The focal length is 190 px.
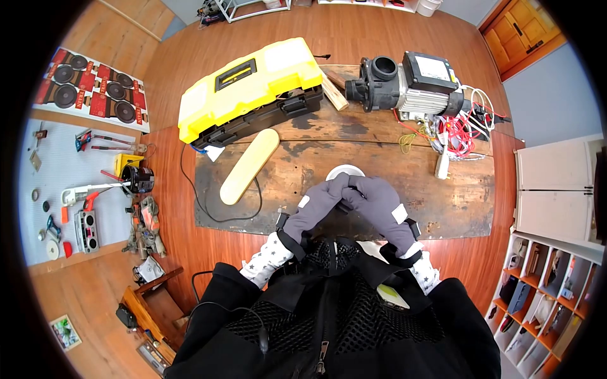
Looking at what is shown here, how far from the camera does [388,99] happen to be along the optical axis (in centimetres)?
40.5

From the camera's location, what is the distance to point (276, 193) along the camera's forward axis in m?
0.60

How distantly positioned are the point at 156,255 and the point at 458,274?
315.1 centimetres

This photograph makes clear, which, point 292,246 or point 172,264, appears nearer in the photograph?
point 292,246

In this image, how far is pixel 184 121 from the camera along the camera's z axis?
39.9cm

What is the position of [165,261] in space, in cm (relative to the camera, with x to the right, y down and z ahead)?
(-158.3, 70.3, 151.7)

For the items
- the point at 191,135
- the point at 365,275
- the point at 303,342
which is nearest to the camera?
the point at 303,342

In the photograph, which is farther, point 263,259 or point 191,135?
point 191,135

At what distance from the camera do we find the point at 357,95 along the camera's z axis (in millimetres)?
458

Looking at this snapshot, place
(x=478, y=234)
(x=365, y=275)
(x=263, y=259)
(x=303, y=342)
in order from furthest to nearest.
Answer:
(x=478, y=234), (x=263, y=259), (x=365, y=275), (x=303, y=342)

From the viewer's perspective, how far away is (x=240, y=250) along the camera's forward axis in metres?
1.45

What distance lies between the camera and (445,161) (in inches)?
19.91

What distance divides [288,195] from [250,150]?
19.4 centimetres

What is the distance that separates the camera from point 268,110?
450 mm

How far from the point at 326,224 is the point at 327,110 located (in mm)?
364

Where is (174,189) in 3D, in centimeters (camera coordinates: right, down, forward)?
(-132.9, -6.1, 149.9)

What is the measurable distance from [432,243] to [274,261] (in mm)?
1440

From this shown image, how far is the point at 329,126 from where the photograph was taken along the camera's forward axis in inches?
22.96

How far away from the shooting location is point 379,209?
350mm

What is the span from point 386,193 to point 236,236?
139.0 centimetres

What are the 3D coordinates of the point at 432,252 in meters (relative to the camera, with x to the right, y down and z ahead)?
(0.995, 0.480, 1.360)

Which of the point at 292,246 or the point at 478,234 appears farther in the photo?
the point at 478,234

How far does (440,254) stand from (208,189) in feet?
5.66
